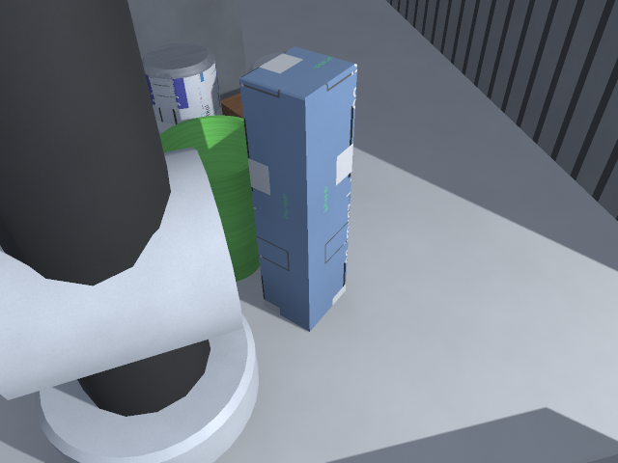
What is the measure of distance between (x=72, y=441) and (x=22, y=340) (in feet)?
0.298

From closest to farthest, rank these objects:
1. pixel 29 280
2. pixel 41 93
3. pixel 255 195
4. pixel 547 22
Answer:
pixel 41 93 → pixel 29 280 → pixel 255 195 → pixel 547 22

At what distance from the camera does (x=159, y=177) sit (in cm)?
20.2

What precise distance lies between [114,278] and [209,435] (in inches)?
4.32

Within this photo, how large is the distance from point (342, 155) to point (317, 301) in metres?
0.104

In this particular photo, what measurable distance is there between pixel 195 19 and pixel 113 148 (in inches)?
14.90

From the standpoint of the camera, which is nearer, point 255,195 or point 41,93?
point 41,93

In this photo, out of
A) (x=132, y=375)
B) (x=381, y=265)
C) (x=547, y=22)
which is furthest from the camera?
(x=547, y=22)

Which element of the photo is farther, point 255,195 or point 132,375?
point 255,195

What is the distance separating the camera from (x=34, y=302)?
195 mm

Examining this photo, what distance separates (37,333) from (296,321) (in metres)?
0.183

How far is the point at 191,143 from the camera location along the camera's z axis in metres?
0.365

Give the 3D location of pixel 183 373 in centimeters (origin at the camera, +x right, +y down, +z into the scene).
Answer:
(-6.5, 7.4, 26.8)

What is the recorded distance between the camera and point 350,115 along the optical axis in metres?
0.275

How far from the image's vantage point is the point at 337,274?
0.351 meters

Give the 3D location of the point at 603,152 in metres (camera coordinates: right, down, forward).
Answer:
(0.283, -0.076, 0.497)

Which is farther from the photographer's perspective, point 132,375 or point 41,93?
point 132,375

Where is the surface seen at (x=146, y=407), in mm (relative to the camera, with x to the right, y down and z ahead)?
(-84, 91, 267)

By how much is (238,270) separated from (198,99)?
0.126 meters

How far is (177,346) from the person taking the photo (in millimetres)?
233

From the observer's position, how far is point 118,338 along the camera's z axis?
211mm

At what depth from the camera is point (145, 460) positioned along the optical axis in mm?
254

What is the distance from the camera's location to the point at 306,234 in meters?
0.290
